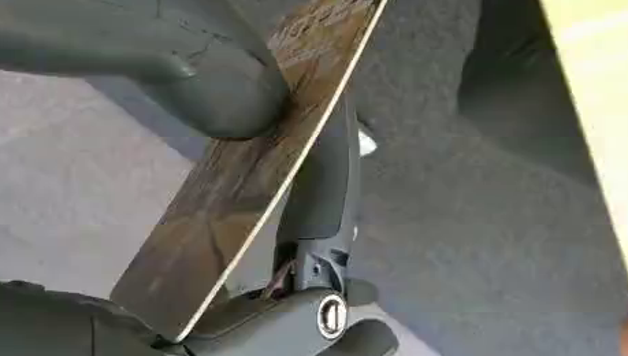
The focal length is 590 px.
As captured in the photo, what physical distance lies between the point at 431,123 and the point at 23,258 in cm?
196.6

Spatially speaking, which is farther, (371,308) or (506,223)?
(371,308)

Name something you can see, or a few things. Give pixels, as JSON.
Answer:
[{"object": "brown-gold card", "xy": [253, 160]}]

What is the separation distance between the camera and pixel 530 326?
2618 mm

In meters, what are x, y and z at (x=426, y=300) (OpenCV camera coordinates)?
(0.456, 0.507, 2.485)

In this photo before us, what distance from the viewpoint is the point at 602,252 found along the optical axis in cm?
201.9

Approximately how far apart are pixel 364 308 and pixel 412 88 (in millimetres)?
1433

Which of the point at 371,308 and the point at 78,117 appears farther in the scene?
the point at 371,308

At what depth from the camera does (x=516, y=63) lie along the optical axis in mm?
638

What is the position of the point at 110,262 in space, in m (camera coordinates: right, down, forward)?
(-0.889, 0.366, 2.504)

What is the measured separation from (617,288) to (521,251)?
0.457 metres

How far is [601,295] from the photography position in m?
2.293

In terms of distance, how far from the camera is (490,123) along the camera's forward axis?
2.284ft

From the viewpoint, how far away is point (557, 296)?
7.653 feet

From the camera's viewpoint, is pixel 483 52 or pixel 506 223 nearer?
pixel 483 52

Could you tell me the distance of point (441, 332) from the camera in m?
2.764

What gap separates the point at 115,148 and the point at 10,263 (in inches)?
49.74

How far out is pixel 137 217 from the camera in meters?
2.123
